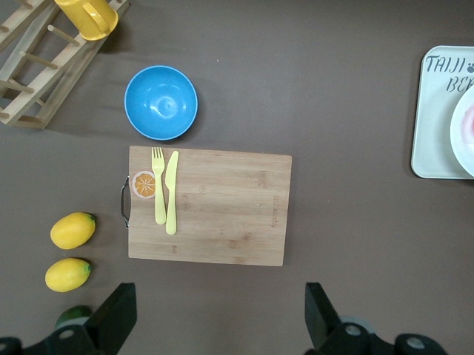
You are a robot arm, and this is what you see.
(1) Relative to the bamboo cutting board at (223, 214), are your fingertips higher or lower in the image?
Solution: The fingertips are lower in the image.
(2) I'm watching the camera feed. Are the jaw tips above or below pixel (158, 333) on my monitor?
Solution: In the camera image, the jaw tips are above pixel (158, 333).
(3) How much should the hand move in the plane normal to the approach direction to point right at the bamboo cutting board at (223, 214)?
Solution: It's 24 millimetres to the left and 46 millimetres down.
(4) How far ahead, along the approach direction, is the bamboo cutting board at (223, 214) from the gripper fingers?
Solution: About 430 millimetres, forward only.
